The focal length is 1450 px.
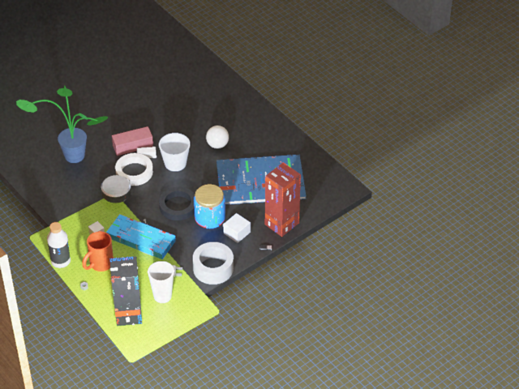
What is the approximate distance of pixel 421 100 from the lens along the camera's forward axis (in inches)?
215.69

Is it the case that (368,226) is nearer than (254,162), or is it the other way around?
(254,162)

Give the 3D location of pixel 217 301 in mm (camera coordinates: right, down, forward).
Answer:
(-139, 357, 4833)

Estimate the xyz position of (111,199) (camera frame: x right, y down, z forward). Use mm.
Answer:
(-424, 15, 4164)

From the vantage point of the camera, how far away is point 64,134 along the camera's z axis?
4260 mm

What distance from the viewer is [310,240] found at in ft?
16.453

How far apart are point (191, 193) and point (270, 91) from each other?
4.619 ft

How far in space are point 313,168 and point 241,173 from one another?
0.215 m

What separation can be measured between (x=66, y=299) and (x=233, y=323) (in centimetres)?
56.3

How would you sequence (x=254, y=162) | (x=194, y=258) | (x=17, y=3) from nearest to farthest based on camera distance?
(x=194, y=258)
(x=254, y=162)
(x=17, y=3)

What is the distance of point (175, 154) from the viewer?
430.0cm

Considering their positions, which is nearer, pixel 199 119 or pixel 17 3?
pixel 199 119

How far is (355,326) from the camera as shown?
4768 mm

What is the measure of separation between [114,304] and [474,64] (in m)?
2.313

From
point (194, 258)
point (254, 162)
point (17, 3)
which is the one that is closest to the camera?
point (194, 258)

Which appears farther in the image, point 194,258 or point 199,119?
point 199,119

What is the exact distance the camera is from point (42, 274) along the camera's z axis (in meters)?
4.909

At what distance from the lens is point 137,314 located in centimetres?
385.5

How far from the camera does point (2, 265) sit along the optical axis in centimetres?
330.3

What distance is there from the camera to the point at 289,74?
557.1 cm

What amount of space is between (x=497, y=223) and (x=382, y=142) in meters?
0.546

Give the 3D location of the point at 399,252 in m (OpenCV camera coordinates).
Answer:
(0.479, 0.199, 4.980)

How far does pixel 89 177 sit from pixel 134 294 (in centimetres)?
58.0
